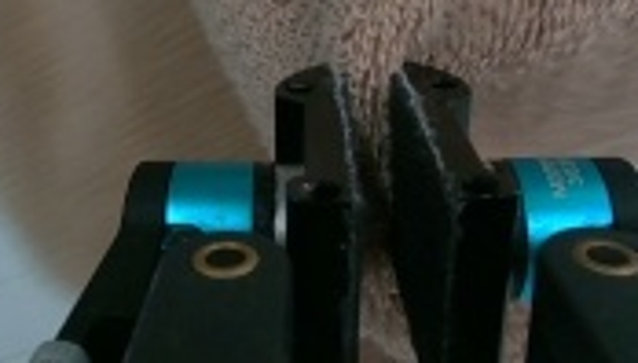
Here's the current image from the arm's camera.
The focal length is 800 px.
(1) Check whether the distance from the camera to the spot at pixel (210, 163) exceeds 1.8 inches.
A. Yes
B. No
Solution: A. Yes
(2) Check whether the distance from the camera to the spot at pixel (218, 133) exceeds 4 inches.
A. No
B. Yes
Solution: B. Yes
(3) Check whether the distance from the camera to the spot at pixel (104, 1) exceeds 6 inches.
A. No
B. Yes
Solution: B. Yes
